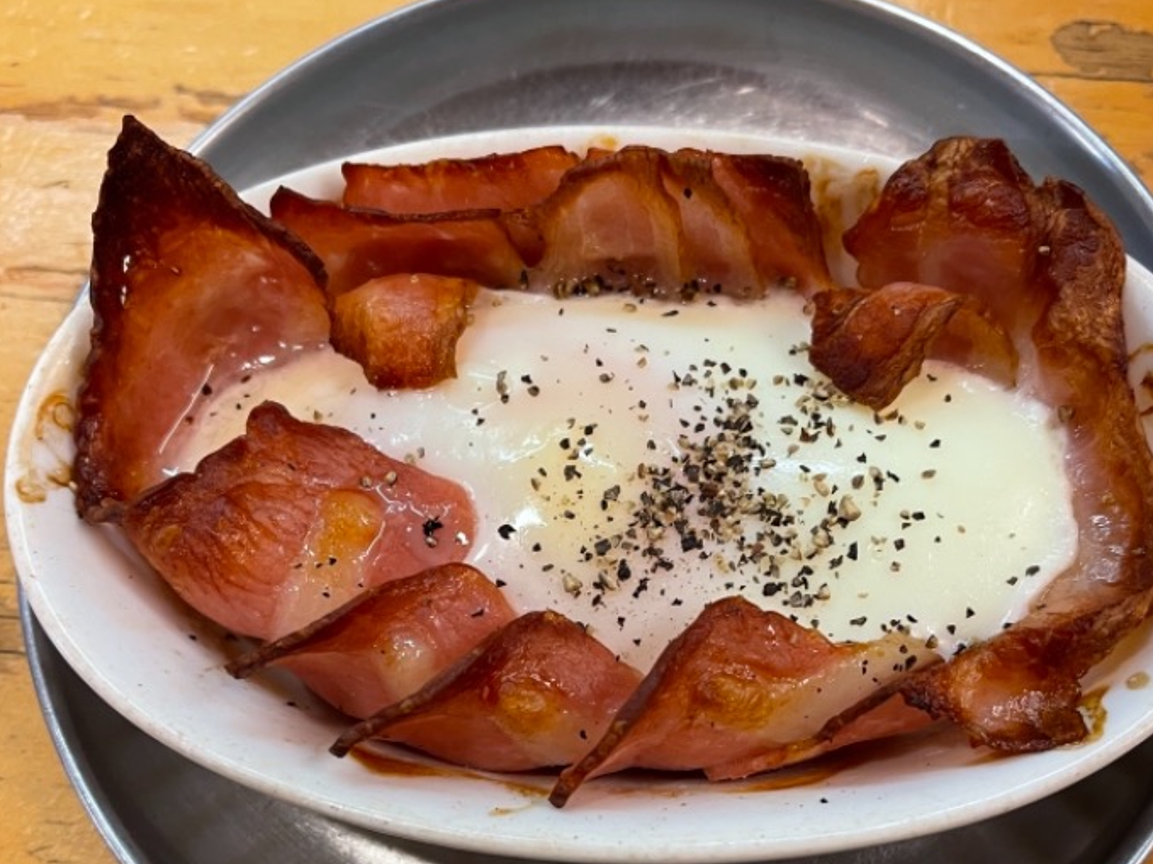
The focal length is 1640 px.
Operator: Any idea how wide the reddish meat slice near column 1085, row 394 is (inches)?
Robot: 1.8 in wide.
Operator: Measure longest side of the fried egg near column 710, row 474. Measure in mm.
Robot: It measures roughly 133 mm.
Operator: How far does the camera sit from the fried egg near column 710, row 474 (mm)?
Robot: Roughly 252 mm.
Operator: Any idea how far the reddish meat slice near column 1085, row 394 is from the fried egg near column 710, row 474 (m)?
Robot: 0.058 m
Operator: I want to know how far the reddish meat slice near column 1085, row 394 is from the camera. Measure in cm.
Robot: Around 25.0 cm.
